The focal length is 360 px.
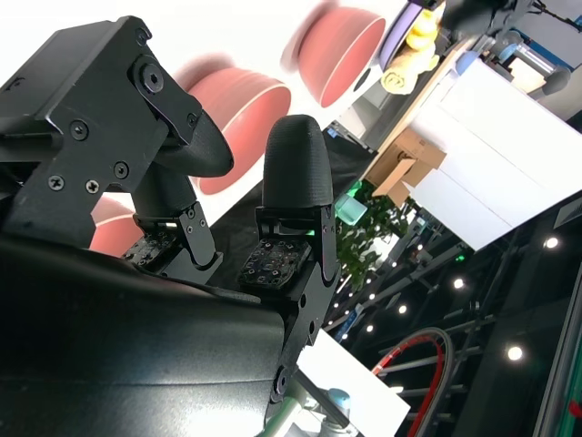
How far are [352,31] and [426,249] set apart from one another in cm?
498.7

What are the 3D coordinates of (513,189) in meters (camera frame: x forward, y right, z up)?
(2.158, 1.334, 0.189)

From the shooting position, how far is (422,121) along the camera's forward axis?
2248mm

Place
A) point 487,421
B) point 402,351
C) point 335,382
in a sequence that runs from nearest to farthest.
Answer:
point 335,382 → point 487,421 → point 402,351

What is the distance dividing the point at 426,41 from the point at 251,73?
0.513 m

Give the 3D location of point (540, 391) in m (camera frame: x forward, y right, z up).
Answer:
(2.742, 1.912, -1.324)

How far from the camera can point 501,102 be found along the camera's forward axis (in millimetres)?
1948

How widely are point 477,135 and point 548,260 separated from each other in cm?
233.0

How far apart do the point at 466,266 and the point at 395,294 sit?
1.042m

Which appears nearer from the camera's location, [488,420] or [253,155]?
[253,155]

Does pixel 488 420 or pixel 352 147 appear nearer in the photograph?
pixel 352 147

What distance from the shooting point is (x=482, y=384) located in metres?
3.242

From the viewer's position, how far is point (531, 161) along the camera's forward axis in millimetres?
2014

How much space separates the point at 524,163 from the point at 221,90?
7.363 ft

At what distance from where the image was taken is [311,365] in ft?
6.877

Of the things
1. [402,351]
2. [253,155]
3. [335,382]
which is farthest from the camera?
[402,351]

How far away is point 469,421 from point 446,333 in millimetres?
1215

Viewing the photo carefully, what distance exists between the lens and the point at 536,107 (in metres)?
1.868

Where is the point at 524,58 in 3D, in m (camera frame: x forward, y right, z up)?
(2.164, 1.409, 0.991)

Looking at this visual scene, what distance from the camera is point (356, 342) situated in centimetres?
529.9

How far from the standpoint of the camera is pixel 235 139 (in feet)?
1.276

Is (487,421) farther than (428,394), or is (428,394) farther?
(428,394)

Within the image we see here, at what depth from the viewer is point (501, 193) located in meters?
2.213
